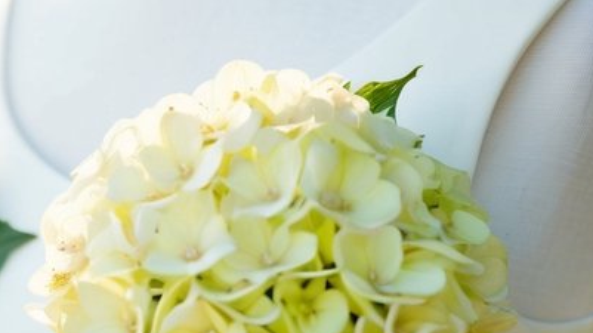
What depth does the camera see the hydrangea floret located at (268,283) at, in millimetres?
892 millimeters
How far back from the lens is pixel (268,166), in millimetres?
904 millimeters
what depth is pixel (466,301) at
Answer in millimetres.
903 millimeters
